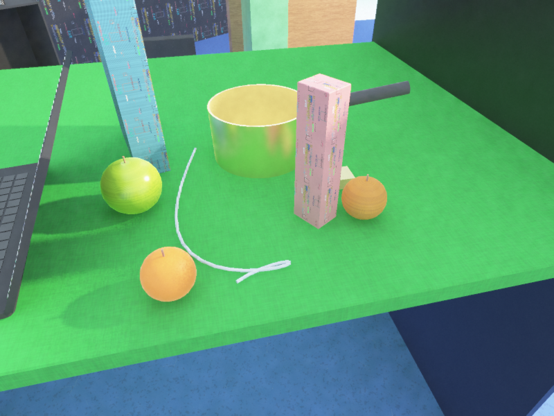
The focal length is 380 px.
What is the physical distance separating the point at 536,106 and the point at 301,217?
48.7 cm

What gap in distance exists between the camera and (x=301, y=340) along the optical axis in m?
1.348

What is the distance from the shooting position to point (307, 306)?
1.433ft

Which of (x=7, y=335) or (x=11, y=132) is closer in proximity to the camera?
(x=7, y=335)

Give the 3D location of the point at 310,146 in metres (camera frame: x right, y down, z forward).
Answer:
(0.041, -0.076, 0.474)

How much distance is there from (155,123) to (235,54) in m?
0.646

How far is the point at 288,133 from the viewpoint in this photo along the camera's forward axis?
1.973 feet

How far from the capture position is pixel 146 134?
0.602m

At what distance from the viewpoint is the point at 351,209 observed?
0.530m

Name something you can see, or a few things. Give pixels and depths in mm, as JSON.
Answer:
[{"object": "pot", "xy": [270, 141], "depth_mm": 595}, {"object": "box", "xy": [319, 147], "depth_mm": 463}]

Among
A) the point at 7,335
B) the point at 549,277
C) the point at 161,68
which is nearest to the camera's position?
the point at 7,335

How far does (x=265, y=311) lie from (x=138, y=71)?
37.8 centimetres

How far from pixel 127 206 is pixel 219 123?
18.8 centimetres

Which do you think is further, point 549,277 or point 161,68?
point 161,68

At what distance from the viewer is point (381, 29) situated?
46.63 inches

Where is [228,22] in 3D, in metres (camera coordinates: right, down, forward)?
(-0.270, -1.040, 2.158)

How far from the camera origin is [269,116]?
0.742 m

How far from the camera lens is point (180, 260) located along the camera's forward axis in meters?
0.422
